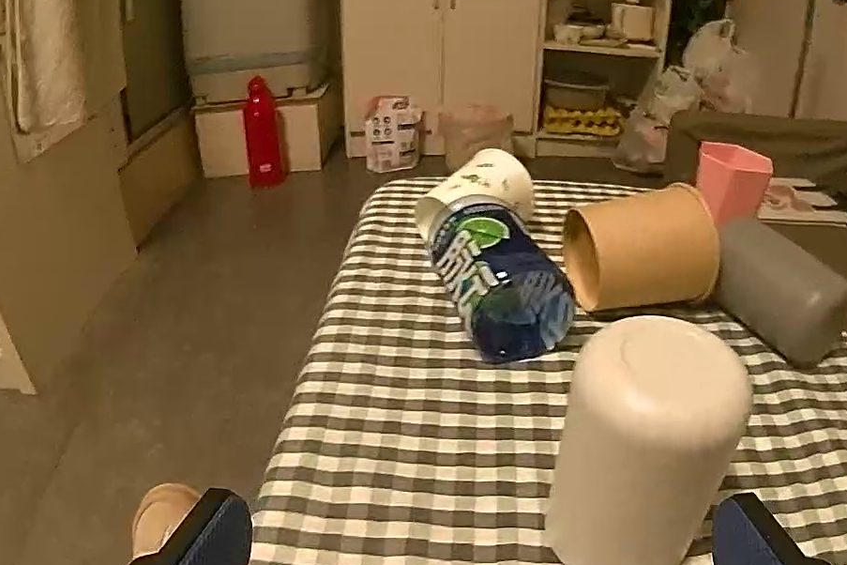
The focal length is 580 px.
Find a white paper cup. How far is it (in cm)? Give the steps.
Position in the image: (492, 175)
Edges: (417, 203), (531, 180)
Size in the image = √((531 - 417)² + (203 - 180)²) = 116 px
Physical size ≈ 9.5 cm
Distance from the camera = focal length × physical size / size in the image = 580 × 9.5 / 116 = 47.5 cm
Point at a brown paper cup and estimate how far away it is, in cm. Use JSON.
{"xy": [649, 248], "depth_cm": 36.2}
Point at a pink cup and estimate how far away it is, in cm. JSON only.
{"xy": [733, 175], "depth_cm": 41.4}
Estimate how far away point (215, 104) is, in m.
1.797
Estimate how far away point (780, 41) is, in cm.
162.2
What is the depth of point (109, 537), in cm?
75.8
